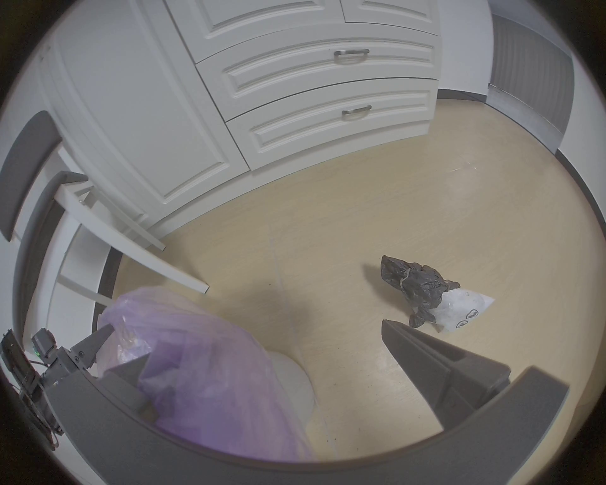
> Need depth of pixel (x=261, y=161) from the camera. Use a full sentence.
Looking through the camera, pixel (x=261, y=161) is about 50.0 cm away.
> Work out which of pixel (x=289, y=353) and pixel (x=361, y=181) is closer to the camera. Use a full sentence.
Between pixel (x=289, y=353) and pixel (x=361, y=181), the one closer to the camera is pixel (x=289, y=353).
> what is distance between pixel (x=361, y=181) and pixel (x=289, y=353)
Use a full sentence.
The actual distance between pixel (x=361, y=181) and pixel (x=289, y=353) is close to 51.2 cm.
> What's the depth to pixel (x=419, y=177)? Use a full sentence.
Looking through the camera, pixel (x=419, y=177) is about 44.3 cm away.
